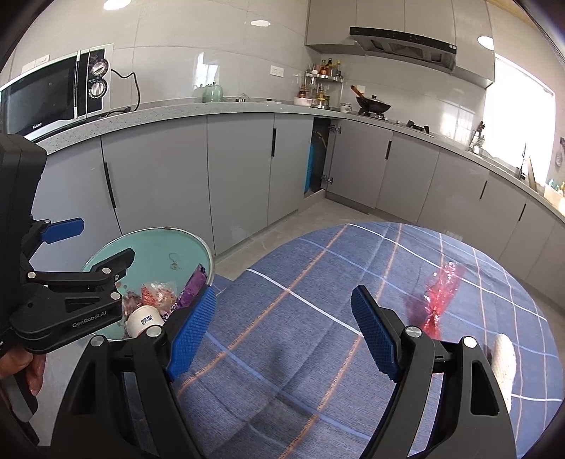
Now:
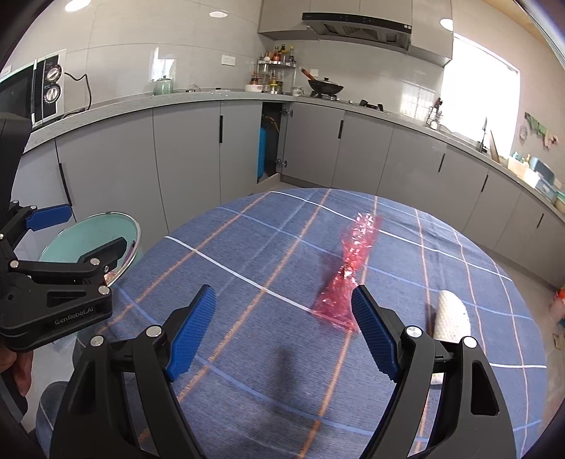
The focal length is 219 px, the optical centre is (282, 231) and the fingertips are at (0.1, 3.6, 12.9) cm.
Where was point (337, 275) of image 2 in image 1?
[426, 322]
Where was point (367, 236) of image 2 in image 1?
[451, 285]
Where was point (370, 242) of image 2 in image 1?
[453, 290]
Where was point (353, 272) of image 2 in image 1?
[438, 317]
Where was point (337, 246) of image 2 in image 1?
[415, 289]
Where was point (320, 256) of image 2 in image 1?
[403, 299]
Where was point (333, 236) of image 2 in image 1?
[411, 277]
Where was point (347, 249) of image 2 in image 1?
[434, 296]
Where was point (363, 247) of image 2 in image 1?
[447, 296]
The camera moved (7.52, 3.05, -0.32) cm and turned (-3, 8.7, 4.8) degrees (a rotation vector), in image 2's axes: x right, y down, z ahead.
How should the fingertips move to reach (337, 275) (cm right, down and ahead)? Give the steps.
Match in image 1: (426, 322)
Lens distortion: too large to triangulate
Depth by eye ≈ 20.3 cm
Right of the camera ≈ 5.3 cm
Down from the camera ≈ 4.2 cm
From the fingertips = (right, down, depth) - fingertips = (5.3, 4.2, 20.3) - (0.1, 3.6, 12.9) = (5.2, 0.6, 7.4) cm
If I closed now, would that point be between the fingertips? no
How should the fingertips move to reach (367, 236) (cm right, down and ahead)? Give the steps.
Match in image 1: (451, 285)
Lens distortion: too large to triangulate
Depth by eye ≈ 22.2 cm
Right of the camera ≈ 9.1 cm
Down from the camera ≈ 0.4 cm
From the fingertips = (right, down, depth) - fingertips = (9.1, 0.4, 22.2) - (0.1, 3.6, 12.9) = (9.0, -3.2, 9.3) cm
If I closed now, would that point be between the fingertips? no
